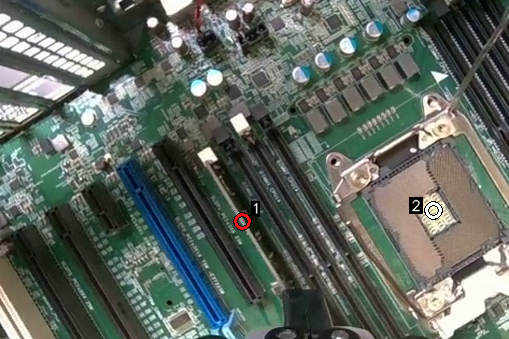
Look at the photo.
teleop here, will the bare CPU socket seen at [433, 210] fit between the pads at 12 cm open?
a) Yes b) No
a) Yes

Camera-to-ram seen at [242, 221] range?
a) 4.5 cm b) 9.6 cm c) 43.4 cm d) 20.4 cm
d) 20.4 cm

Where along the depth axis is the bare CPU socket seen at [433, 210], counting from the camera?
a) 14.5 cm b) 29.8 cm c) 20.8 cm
c) 20.8 cm

